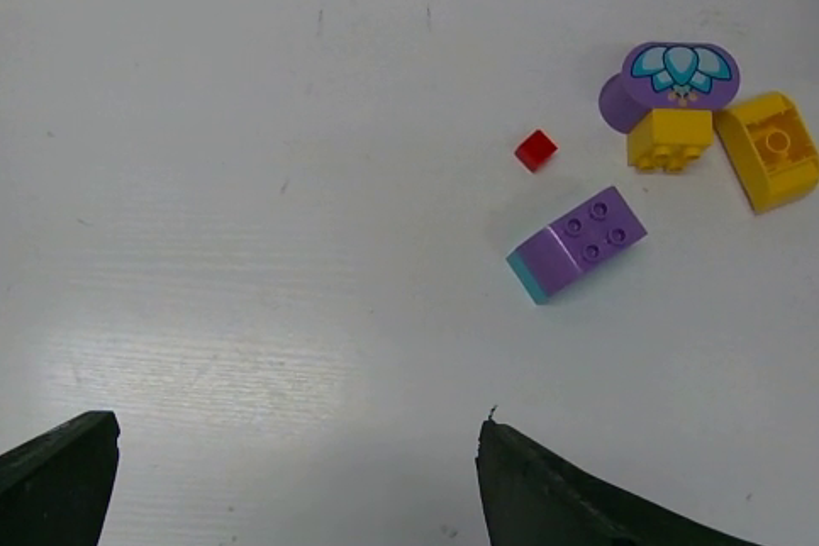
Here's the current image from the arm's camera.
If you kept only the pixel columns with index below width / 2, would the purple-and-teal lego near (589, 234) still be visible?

no

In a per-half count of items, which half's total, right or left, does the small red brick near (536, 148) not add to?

left

